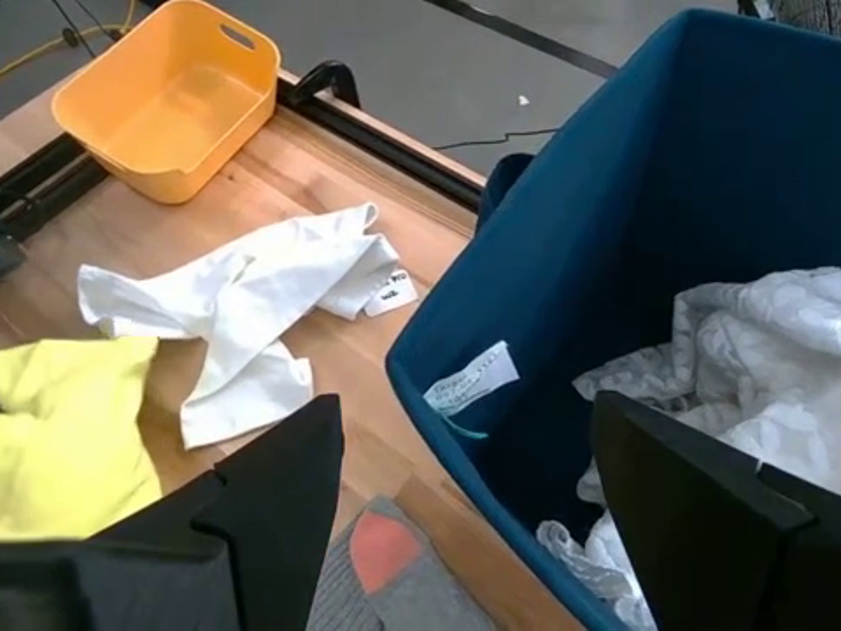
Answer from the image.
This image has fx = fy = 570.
> Say whether the white cloth seen at (799,379) is less than 200 mm from the pincer tips. (Y/N)
N
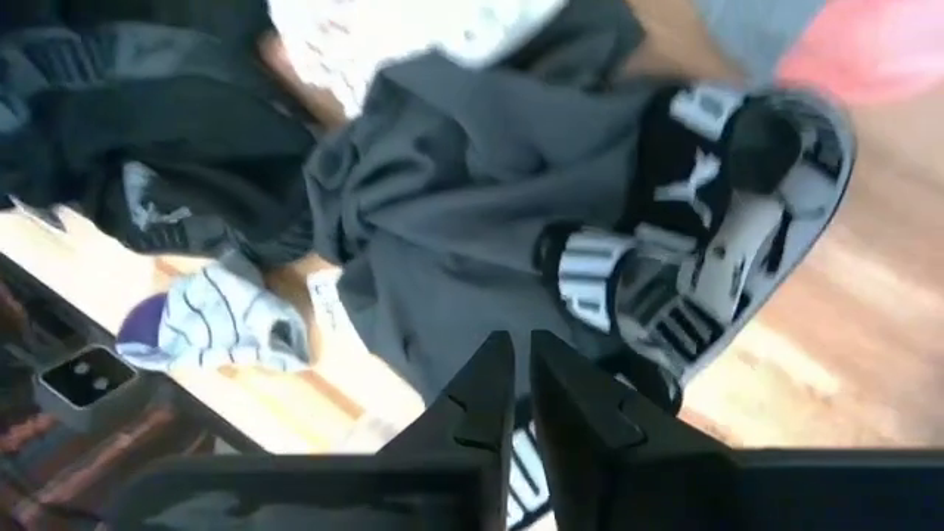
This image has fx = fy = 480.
> Say whether the dark grey garment seen at (441,221) is less than 200 mm from the pincer tips. (Y/N)
Y
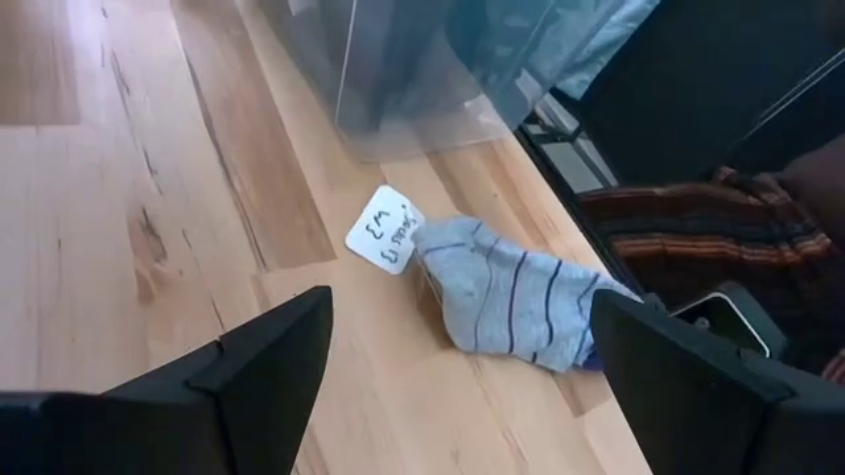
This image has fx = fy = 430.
> Say whether the grey striped sock is less than 200 mm from the pincer tips. (Y/N)
Y
